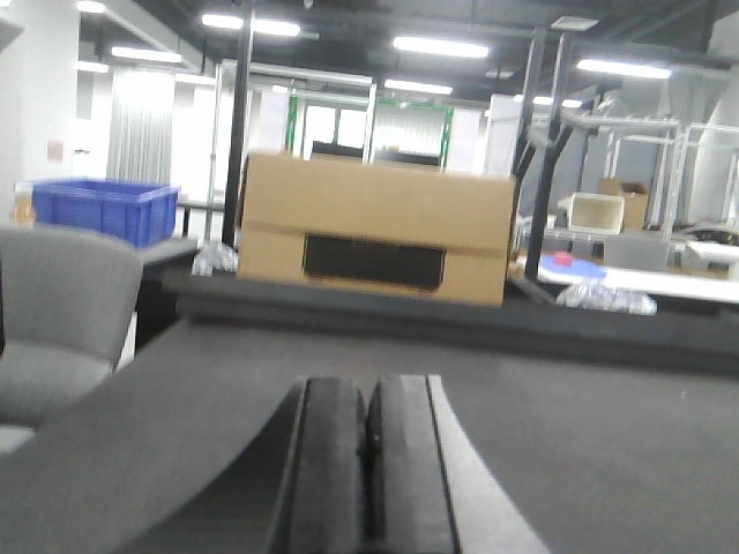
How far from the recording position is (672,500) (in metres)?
0.542

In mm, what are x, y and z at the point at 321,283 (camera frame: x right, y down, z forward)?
(-61, 54, 964)

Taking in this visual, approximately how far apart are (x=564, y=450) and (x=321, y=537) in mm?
624

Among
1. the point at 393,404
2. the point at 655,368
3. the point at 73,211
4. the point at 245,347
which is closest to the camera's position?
the point at 393,404

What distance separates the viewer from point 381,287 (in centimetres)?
96.6

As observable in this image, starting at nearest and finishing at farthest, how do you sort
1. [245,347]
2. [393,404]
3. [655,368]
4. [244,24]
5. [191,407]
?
[393,404] < [191,407] < [245,347] < [655,368] < [244,24]

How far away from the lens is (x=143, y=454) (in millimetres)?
525

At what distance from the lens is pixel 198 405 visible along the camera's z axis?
2.098 feet

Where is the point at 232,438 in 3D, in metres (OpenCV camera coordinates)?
(-0.125, 0.188, 0.573)

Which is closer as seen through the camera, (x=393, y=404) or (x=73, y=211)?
(x=393, y=404)

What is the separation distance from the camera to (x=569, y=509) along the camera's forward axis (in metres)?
0.510

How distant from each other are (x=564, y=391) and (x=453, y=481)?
0.792 meters

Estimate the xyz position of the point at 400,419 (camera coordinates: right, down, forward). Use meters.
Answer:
(0.007, 0.028, 0.095)

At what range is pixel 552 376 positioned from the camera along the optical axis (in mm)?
865

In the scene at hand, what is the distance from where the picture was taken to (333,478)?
8.1 centimetres

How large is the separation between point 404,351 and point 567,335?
0.924ft

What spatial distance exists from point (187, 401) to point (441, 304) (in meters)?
0.453

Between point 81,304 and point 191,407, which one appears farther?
point 81,304

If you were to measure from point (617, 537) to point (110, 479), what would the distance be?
1.395 feet

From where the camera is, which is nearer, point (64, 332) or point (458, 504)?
point (458, 504)

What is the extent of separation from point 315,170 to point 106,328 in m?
0.550

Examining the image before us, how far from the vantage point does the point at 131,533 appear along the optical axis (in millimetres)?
416

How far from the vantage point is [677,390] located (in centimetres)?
86.1
